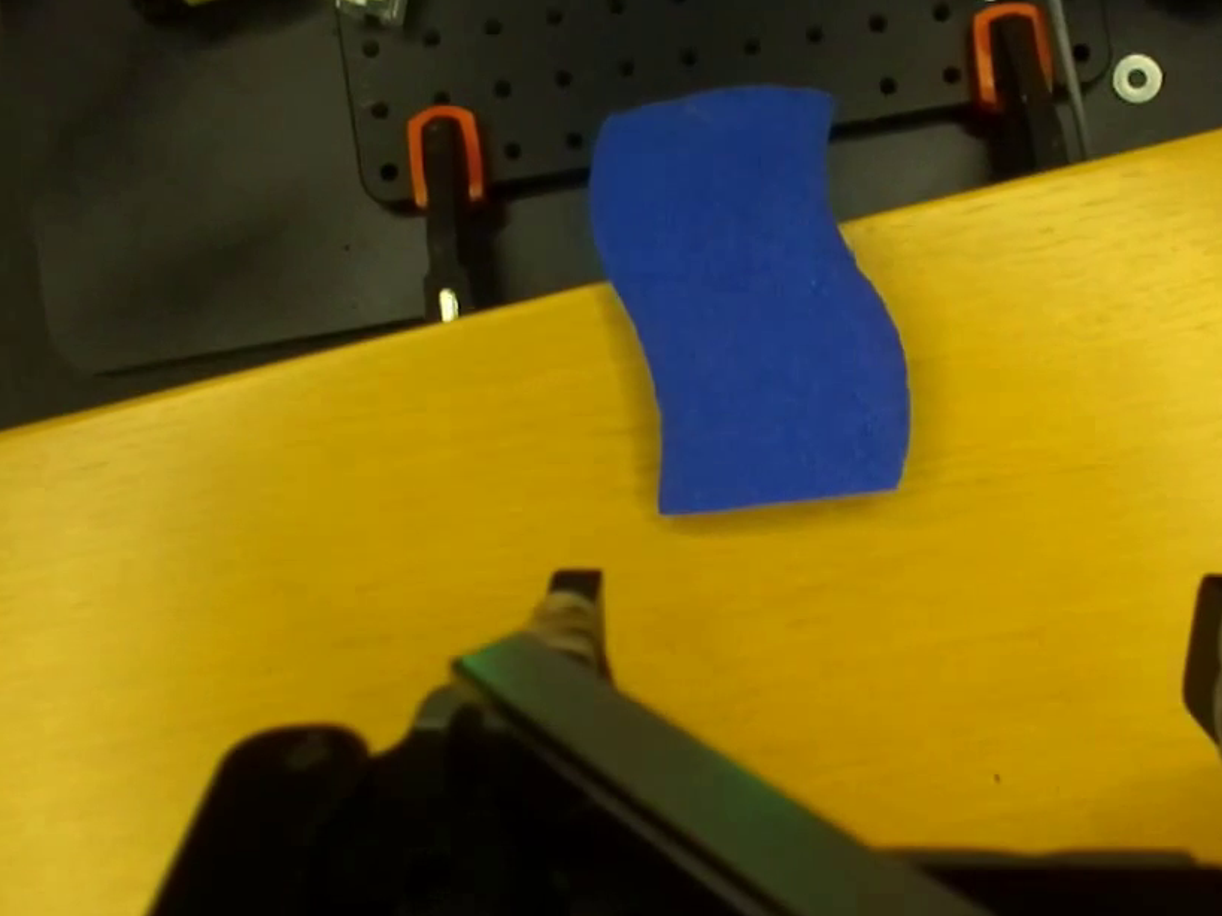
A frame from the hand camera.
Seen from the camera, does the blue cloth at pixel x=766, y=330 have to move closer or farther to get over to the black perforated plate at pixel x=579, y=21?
farther
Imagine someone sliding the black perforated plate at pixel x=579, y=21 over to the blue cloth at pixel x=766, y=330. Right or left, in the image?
right
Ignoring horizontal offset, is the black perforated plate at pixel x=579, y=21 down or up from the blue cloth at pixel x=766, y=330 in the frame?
up
